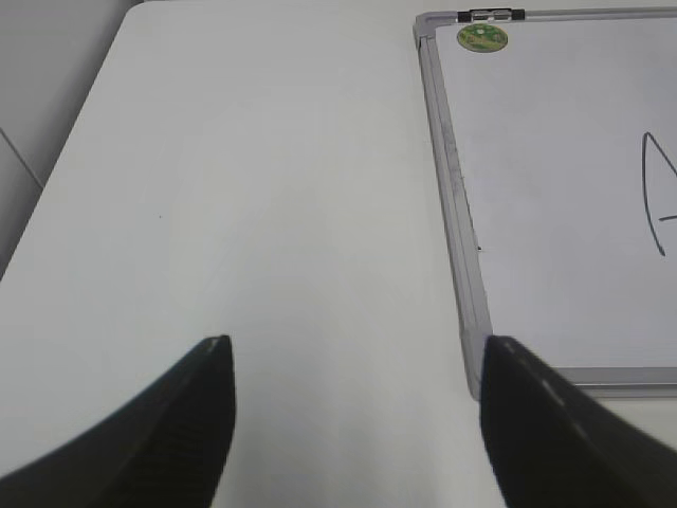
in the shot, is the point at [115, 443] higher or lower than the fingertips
lower
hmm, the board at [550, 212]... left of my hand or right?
right
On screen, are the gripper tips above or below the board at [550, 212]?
below
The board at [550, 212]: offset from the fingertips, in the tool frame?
right 173 millimetres, down 62 millimetres, forward 318 millimetres
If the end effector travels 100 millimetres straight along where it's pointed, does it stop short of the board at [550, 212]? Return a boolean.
true
